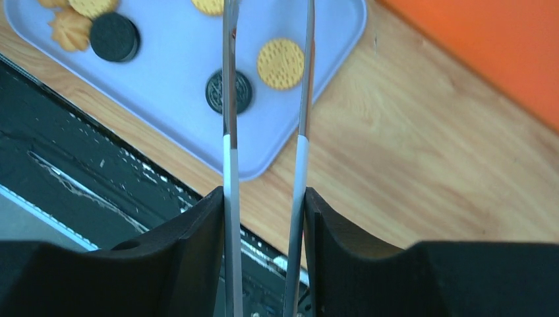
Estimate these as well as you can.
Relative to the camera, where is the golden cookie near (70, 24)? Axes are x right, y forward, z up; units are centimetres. (-20.2, 27.6, 13.0)
